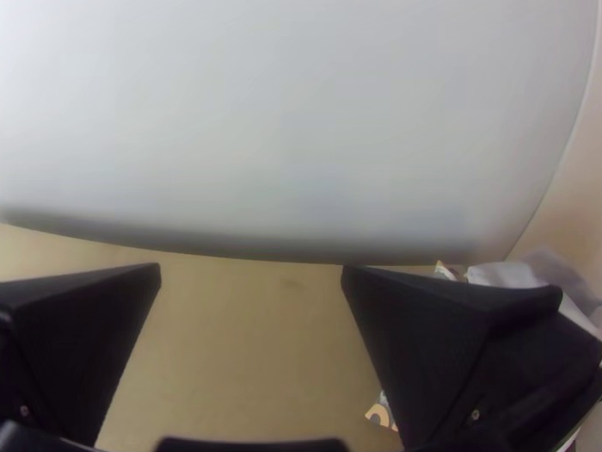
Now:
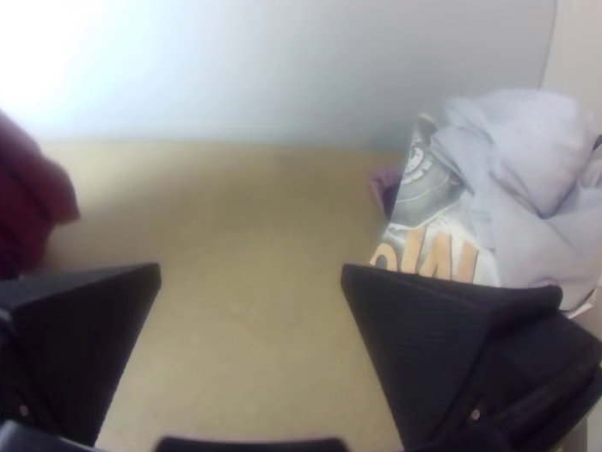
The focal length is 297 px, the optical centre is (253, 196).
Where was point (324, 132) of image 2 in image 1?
[331, 227]
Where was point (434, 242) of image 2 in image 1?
hidden
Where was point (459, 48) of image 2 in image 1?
[485, 138]
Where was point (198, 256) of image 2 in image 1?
[206, 408]
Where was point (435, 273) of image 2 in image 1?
hidden
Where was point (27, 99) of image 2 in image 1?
[13, 167]
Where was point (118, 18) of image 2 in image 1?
[99, 99]
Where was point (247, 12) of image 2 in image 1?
[249, 103]
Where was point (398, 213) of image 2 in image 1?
hidden
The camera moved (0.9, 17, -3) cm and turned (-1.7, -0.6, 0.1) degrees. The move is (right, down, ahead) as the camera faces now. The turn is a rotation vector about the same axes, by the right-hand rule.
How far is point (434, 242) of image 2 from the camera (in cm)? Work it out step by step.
Match in image 1: hidden, so can't triangulate
Estimated depth: about 23.0 cm
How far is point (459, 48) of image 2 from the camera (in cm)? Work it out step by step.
Match in image 1: (485, 138)
Lens distortion: too large to triangulate
Estimated depth: about 41.1 cm
